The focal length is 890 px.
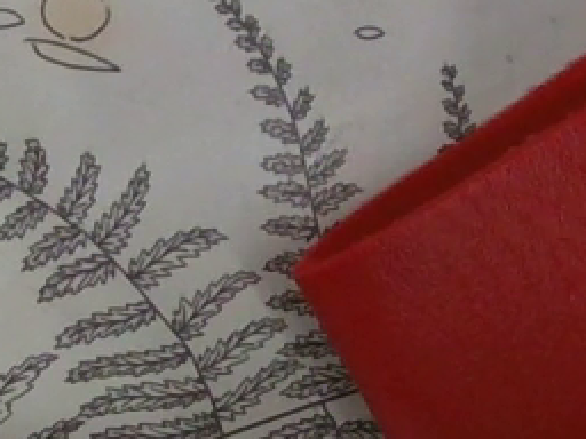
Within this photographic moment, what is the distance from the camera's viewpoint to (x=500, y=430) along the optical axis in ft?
0.318

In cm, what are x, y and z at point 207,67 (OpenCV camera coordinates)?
(-1.0, -1.7, 10.0)

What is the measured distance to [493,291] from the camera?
95 millimetres

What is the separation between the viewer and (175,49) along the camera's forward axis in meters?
0.099

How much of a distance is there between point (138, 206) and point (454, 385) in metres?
0.038

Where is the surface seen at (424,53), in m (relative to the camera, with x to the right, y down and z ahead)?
(0.015, -0.019, 0.105)

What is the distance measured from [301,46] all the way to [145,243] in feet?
0.094

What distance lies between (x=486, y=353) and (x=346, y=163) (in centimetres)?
2.6

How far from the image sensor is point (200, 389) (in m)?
0.101

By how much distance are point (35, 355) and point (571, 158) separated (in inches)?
2.38

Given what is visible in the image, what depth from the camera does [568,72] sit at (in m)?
0.109

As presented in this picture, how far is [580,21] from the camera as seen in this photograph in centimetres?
11.0

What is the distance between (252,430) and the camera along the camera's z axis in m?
0.103

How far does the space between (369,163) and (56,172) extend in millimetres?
36

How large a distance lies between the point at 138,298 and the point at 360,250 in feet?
0.084

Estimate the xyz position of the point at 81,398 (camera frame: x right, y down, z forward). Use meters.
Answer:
(-0.024, 0.020, 0.098)

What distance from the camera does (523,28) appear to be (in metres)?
0.108

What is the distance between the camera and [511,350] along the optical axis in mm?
96
